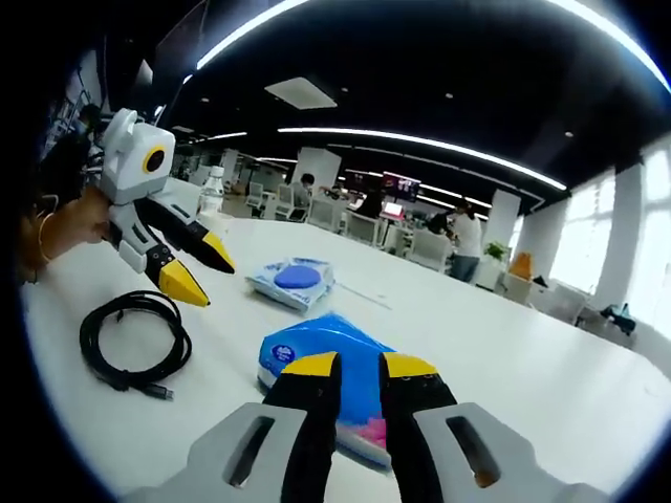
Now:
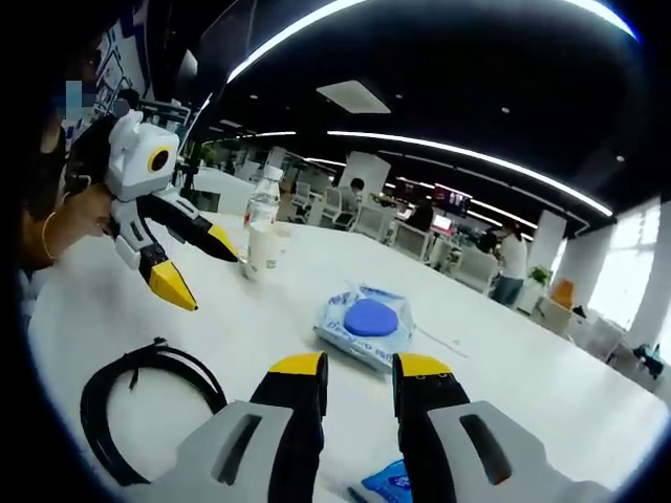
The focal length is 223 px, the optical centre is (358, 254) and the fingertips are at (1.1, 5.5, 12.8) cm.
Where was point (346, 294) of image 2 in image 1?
[280, 264]
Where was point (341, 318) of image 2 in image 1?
[272, 277]
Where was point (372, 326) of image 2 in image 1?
[296, 280]
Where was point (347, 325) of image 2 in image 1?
[276, 281]
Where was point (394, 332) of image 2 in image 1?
[315, 285]
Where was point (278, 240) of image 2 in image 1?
[221, 221]
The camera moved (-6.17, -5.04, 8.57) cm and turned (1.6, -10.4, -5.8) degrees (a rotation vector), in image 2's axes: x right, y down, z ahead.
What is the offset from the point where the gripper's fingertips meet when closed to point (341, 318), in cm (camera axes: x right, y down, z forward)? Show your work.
Same point in image 1: (272, 277)
Lens distortion: small
Without the rotation = (272, 277) rotated by (-1.6, 10.4, 5.8) degrees = (314, 276)
Disparity in y = 276 - 318 = -42 px
Pixels from centre = 276 - 254 = 22 px
Depth = (focal length × move down - pixels from centre × move ahead) / disparity = (223 × (-5.04) - 22 × 8.57) / (-42) = (-1123.92 - 188.54) / (-42) = -1312.46 / (-42) = 31.2 cm
Right of the camera ≈ -2.5 cm
Down from the camera ≈ 9.1 cm
Offset = (right, down, depth) - fingertips = (-2.5, 9.1, 31.2) - (1.1, 5.5, 12.8) = (-3.6, 3.6, 18.4) cm
Between the fingers? no
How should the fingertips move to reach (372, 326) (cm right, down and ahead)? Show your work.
Same point in image 1: (296, 280)
Lens distortion: small
Without the rotation = (296, 280) rotated by (-1.6, 10.4, 5.8) degrees = (335, 281)
Disparity in y = 281 - 326 = -45 px
Pixels from centre = 281 - 254 = 27 px
Depth = (focal length × move down - pixels from centre × move ahead) / disparity = (223 × (-5.04) - 27 × 8.57) / (-45) = (-1123.92 - 231.39) / (-45) = -1355.31 / (-45) = 30.1 cm
Right of the camera ≈ 2.0 cm
Down from the camera ≈ 10.0 cm
Offset = (right, down, depth) - fingertips = (2.0, 10.0, 30.1) - (1.1, 5.5, 12.8) = (0.9, 4.5, 17.3) cm
Between the fingers? no
